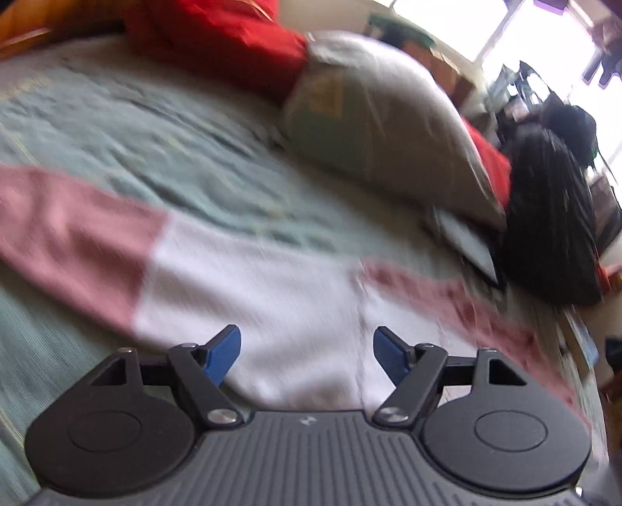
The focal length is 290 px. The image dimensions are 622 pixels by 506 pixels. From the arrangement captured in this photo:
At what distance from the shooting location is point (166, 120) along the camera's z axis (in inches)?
12.71

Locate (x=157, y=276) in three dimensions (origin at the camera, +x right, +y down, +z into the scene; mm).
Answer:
(-103, 9, 179)

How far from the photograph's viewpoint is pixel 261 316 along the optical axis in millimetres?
201

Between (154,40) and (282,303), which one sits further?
(154,40)

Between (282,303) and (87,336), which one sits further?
(282,303)

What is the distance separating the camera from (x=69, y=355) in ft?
0.395

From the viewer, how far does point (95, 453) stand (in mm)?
39

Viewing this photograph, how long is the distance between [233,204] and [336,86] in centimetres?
29.8

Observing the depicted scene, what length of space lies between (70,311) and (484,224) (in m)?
0.673

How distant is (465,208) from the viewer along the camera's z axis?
1.507 feet

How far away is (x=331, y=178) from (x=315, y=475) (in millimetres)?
403

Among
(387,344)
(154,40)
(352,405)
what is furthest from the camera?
(154,40)

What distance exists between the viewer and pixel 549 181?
0.416 meters

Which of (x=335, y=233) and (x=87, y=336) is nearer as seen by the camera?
(x=87, y=336)

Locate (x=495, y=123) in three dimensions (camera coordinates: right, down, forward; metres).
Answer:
(1.163, -0.871, 1.382)

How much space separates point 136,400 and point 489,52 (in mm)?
2559

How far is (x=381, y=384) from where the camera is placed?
19.8 centimetres

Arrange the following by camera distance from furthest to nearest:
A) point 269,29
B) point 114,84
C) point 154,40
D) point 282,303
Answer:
1. point 269,29
2. point 154,40
3. point 114,84
4. point 282,303

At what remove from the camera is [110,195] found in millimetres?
200

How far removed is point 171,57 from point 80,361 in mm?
644

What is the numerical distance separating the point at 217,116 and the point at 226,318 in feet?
1.108

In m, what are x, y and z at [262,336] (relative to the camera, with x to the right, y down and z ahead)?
(-0.031, 0.050, 0.191)

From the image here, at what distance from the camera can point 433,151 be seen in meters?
0.426
